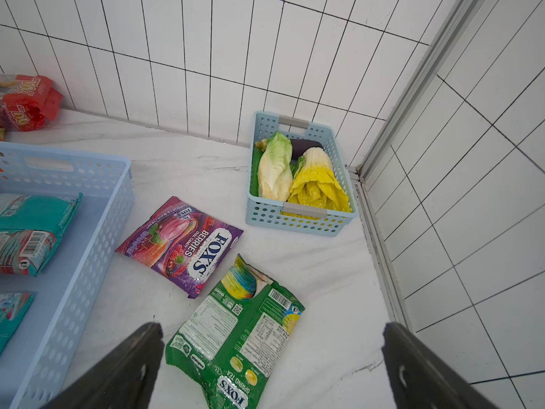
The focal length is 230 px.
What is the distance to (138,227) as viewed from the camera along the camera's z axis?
0.399 metres

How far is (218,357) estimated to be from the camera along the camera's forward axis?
293 mm

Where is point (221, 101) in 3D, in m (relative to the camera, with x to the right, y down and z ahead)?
(-0.129, -0.240, 0.573)

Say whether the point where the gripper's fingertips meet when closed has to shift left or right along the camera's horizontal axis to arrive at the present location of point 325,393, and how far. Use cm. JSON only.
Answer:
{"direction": "right", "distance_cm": 7.1}

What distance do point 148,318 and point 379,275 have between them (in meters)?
0.421

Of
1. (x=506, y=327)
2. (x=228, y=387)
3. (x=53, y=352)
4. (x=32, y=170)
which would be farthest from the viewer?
(x=32, y=170)

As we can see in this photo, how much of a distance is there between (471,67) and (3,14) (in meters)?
0.914

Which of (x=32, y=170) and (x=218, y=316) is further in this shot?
(x=32, y=170)

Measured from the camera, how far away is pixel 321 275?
16.58 inches

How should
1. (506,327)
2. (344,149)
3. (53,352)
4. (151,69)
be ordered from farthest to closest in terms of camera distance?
(344,149) > (151,69) > (506,327) > (53,352)

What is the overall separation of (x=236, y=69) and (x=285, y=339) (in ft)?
1.691

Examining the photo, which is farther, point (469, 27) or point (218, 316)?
point (469, 27)

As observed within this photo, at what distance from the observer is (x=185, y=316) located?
1.085ft

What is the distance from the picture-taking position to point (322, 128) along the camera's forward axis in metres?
0.597

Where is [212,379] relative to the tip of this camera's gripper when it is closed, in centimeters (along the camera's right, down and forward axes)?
(-7.5, 15.1, 18.8)

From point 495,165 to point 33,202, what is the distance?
0.699m

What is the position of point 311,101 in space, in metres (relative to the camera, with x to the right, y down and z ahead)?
(0.096, -0.236, 0.561)

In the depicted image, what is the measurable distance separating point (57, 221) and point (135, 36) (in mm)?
388

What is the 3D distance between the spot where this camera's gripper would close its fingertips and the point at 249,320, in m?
0.260

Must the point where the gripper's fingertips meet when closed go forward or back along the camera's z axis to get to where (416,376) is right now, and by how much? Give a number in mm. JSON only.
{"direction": "back", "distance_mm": 20}

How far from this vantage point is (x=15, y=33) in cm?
48.6

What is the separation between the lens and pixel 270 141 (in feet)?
1.639

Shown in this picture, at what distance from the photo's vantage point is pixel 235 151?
587 millimetres

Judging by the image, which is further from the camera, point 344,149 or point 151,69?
point 344,149

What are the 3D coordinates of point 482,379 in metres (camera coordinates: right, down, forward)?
(0.292, 0.226, 0.318)

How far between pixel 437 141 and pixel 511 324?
12.06 inches

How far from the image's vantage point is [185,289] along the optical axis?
341mm
